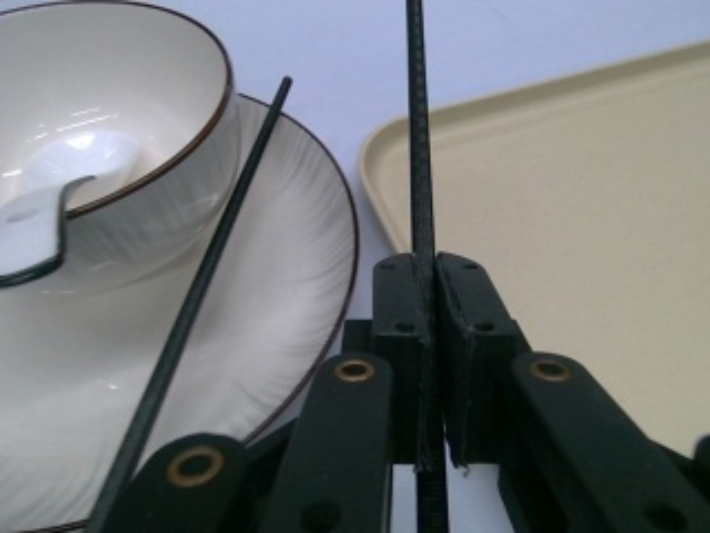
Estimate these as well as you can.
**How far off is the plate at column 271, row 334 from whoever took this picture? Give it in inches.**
7.0

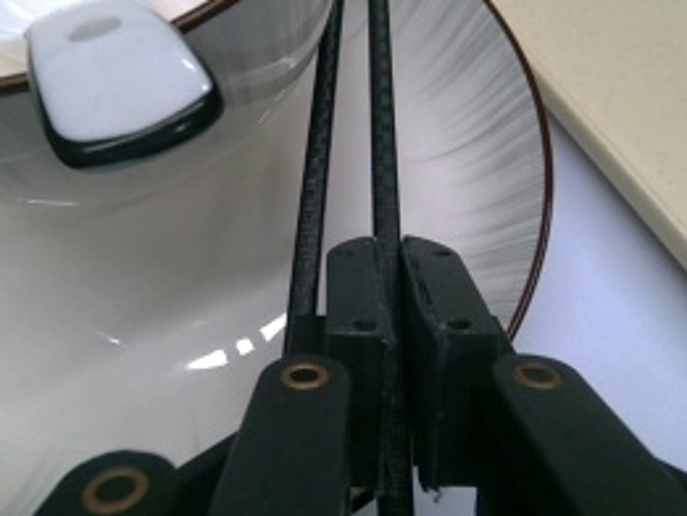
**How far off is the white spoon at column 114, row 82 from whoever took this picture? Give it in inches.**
2.3

